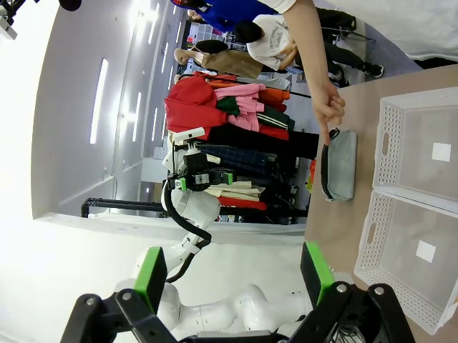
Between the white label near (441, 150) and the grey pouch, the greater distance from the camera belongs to the grey pouch.
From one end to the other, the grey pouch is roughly 21 cm.
